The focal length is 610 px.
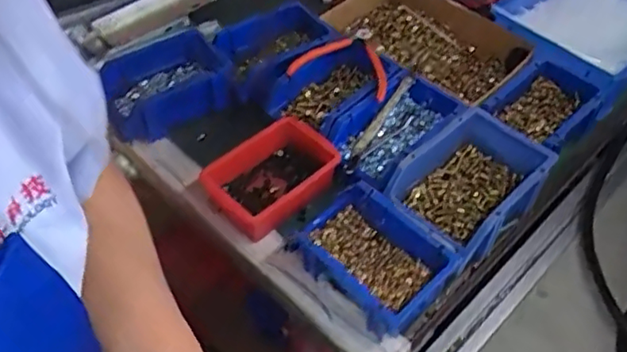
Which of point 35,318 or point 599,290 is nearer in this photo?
point 35,318

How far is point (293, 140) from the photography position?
0.753 meters

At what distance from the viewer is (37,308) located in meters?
0.263

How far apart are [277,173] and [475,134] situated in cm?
24.2

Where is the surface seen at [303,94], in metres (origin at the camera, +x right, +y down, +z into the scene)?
(-0.013, -0.107, 0.802)

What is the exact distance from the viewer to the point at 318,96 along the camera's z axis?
0.801 meters

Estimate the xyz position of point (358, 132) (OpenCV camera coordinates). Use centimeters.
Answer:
(5.5, -5.3, 74.9)

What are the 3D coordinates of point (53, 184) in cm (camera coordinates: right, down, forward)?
(-11.5, 0.4, 26.9)

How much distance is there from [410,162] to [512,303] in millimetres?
193

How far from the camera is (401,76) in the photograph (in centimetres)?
79.9

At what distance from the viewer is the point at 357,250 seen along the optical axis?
0.666 m

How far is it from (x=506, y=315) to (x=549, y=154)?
18.7 cm

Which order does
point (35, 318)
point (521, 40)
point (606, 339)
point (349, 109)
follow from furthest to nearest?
point (521, 40) → point (349, 109) → point (606, 339) → point (35, 318)

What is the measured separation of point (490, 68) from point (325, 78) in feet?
0.779

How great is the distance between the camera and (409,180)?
28.05 inches

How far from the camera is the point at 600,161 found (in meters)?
0.828

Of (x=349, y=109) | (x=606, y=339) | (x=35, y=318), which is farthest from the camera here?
(x=349, y=109)

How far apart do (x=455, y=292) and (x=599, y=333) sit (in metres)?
0.157

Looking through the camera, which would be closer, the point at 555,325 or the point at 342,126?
the point at 555,325

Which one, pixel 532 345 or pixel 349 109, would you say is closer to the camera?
pixel 532 345

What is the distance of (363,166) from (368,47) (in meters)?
0.169

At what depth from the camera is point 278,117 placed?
2.528 feet

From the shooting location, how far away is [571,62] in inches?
31.33
